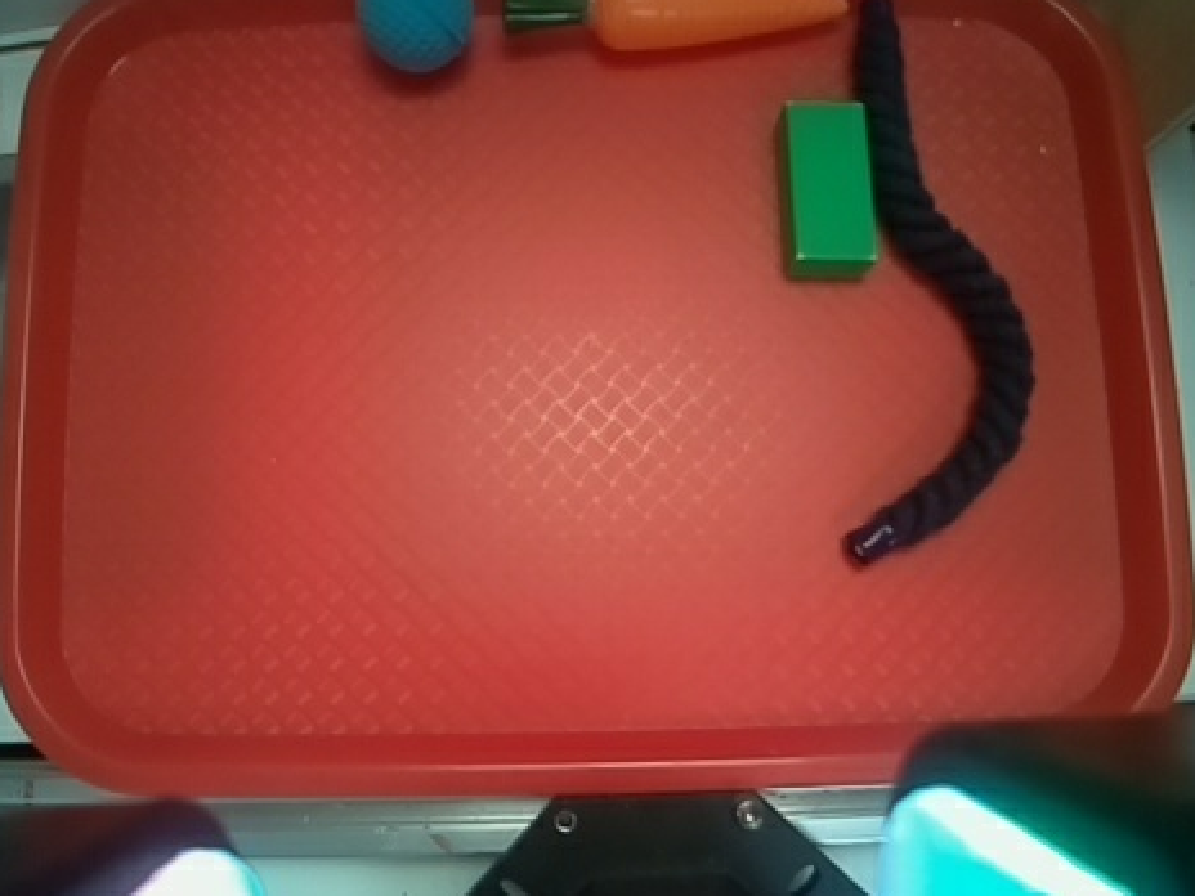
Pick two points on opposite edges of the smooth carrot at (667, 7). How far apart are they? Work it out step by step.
True size ≈ 12.3 cm
Edge pixels: (506, 7), (846, 7)
Size in the image = 846 - 506 = 340 px
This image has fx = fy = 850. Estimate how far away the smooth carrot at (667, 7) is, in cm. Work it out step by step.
Depth = focal length * true size / size in the image = 850 * 12.3 / 340 = 30.8 cm
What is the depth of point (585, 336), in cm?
29.9
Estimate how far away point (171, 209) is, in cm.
30.2
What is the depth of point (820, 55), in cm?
30.7
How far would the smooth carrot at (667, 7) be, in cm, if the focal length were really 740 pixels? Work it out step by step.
Depth = focal length * true size / size in the image = 740 * 12.3 / 340 = 26.8 cm
